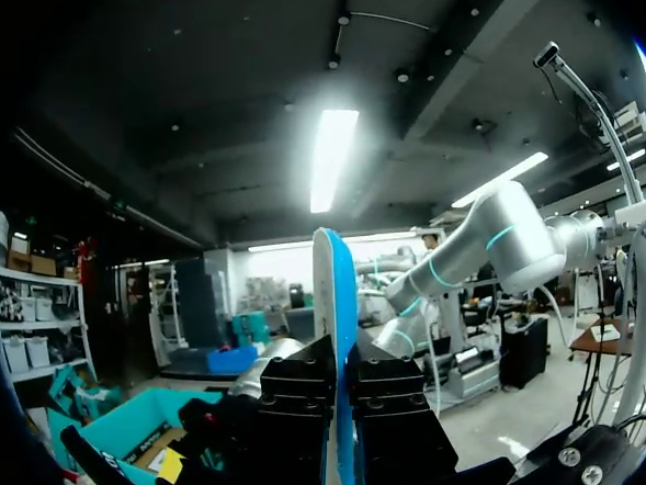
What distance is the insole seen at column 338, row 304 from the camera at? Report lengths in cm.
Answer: roughly 10.8 cm
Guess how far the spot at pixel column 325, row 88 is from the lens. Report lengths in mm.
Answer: roughly 2281 mm
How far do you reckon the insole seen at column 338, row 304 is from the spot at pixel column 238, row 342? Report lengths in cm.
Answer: roughly 197.8 cm
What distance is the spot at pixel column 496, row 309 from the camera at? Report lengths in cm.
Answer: roughly 162.4 cm
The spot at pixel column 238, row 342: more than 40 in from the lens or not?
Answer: yes
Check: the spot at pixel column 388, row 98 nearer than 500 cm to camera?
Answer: yes
